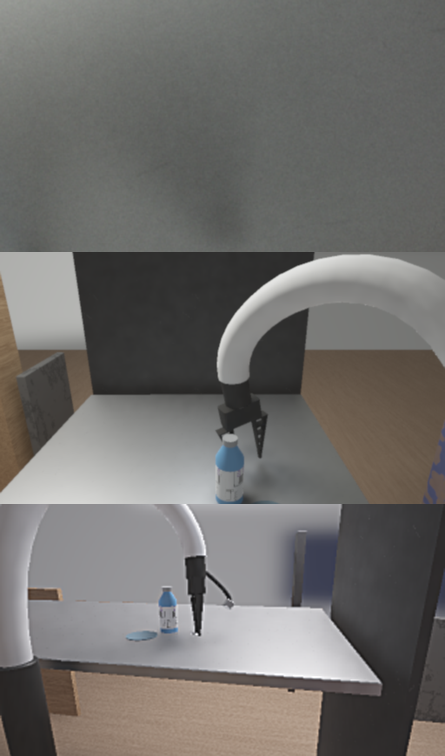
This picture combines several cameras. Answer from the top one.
<question>Is the separation between the point at (116, 242) and the camera under 2 inches? Reply YES or NO.</question>
<answer>NO</answer>
<question>Which is farther from the spot the photo was taken from, the point at (138, 31) or the point at (322, 134)?</question>
<answer>the point at (322, 134)</answer>
<question>camera to the point at (260, 66) distance pls</question>
<answer>around 3.7 inches</answer>
